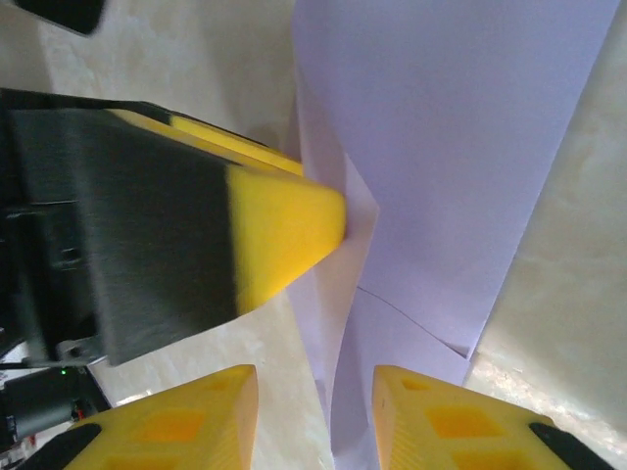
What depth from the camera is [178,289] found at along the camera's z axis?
0.087 metres

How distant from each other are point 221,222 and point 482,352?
0.082 m

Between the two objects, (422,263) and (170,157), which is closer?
(170,157)

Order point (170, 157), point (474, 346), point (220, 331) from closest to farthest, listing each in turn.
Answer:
point (170, 157) → point (474, 346) → point (220, 331)

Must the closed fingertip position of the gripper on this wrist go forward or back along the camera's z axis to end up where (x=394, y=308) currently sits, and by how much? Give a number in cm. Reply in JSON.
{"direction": "forward", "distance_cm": 3.6}

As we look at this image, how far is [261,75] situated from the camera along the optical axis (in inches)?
6.43

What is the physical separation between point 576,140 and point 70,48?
0.398 m

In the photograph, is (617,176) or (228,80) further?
(228,80)

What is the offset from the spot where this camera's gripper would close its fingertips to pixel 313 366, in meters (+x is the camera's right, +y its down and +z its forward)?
(-0.001, 0.018, 0.068)

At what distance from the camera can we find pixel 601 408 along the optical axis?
0.300 feet

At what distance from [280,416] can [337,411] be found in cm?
4.0

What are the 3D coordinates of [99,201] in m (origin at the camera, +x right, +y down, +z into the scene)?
(-0.044, -0.008, 0.079)

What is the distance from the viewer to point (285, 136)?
0.157 meters

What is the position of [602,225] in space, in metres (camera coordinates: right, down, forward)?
(0.066, -0.003, 0.087)

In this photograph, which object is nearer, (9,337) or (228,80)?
(9,337)

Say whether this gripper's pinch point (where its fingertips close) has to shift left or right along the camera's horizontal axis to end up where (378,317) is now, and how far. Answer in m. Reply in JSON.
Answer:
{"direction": "right", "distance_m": 0.022}

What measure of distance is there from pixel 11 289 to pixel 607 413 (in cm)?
14.4

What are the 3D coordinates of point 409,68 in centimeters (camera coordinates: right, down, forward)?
(2.9, -5.2, 11.6)

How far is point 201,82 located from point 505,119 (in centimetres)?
15.2

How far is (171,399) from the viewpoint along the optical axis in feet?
0.238

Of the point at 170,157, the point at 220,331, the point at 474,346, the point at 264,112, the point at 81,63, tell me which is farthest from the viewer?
the point at 81,63

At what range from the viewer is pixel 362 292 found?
0.138 m

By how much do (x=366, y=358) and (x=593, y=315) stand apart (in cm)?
7.3

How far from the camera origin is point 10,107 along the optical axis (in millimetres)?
84

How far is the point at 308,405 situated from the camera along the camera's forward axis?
166 millimetres

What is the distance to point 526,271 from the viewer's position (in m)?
0.099

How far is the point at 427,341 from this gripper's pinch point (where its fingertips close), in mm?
46
